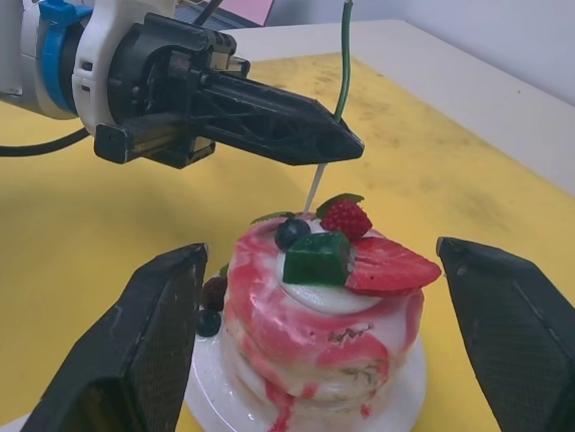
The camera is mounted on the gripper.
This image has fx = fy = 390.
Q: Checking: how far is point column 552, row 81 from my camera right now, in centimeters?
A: 57.0 cm
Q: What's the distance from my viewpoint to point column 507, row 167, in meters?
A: 0.367 m
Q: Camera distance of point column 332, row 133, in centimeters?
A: 15.9 cm
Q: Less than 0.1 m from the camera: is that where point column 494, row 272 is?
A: Yes
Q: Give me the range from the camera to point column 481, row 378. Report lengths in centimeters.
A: 8.1 cm
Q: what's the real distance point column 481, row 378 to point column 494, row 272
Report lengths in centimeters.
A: 2.3 cm
